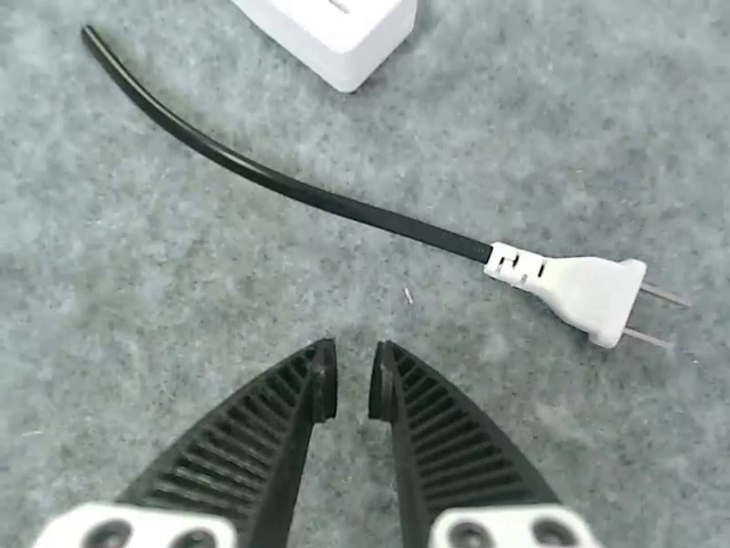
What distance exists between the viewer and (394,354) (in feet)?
0.406

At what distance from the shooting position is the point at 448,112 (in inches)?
5.79

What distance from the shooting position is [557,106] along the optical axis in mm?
152

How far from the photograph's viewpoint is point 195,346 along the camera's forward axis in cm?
13.3

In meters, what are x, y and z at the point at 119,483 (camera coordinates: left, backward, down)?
(0.064, -0.128, 0.052)

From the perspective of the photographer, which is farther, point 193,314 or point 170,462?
point 193,314

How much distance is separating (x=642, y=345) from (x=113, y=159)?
15.5cm

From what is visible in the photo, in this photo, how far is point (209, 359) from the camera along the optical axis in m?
0.133

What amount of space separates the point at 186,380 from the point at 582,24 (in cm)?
15.2

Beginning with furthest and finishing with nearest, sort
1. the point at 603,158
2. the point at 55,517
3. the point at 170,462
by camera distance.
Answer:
the point at 603,158
the point at 55,517
the point at 170,462

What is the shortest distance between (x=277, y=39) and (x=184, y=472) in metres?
0.107

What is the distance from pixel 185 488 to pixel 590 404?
0.111m

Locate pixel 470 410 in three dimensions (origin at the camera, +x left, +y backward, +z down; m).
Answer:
(-0.019, -0.103, 0.027)

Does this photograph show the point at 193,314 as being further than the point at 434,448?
Yes

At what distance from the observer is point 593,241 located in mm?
150

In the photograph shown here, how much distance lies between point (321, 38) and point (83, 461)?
0.386ft

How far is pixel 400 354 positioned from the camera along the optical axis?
124 millimetres

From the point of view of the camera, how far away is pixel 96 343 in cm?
13.0

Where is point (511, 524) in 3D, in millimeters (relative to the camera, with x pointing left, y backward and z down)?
(-19, -74, 36)

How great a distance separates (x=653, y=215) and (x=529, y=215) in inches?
1.49

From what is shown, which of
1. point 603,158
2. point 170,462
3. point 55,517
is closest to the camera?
point 170,462

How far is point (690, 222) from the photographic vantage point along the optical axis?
15.4 cm
